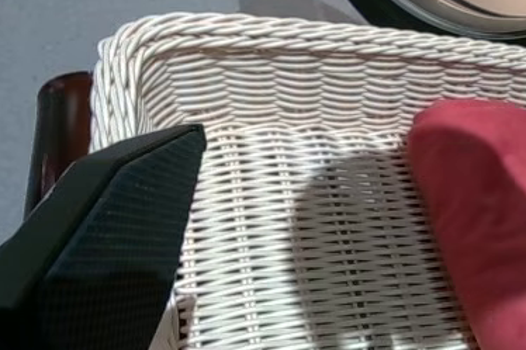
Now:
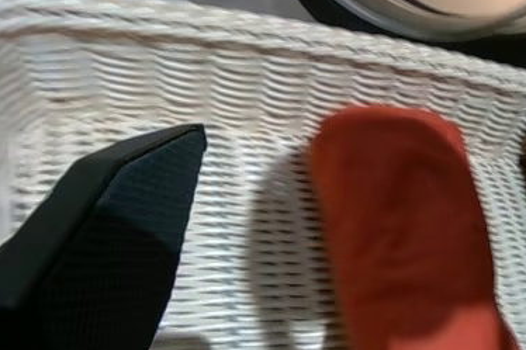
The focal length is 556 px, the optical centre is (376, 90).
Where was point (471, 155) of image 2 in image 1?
out of view
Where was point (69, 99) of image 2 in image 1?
[202, 110]
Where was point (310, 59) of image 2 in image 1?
[403, 62]
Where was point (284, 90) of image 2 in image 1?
[382, 92]
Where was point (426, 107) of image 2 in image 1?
[507, 100]
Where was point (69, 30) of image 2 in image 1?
[204, 49]
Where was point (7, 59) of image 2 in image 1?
[160, 78]
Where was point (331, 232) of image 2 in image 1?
[435, 216]
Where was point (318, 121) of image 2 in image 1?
[410, 119]
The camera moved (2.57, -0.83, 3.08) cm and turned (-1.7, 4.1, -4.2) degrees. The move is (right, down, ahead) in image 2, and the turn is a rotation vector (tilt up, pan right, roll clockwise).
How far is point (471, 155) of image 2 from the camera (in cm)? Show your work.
In image 1: out of view, so can't triangulate
Depth by eye ≈ 34.4 cm
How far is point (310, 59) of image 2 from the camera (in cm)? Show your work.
In image 1: (403, 62)
Lens distortion: small
Without the rotation = (403, 62) rotated by (1.7, -4.1, 4.2) degrees = (366, 46)
Parallax in x = 366 − 310 = 56 px
Pixels from centre = 366 − 376 = -10 px
Depth = (focal length × move right − pixels from centre × move ahead) / parallax = (556 × 2.57 − (-10) × 3.08) / 56 = (1428.92 − (-30.8)) / 56 = 1459.72 / 56 = 26.1 cm
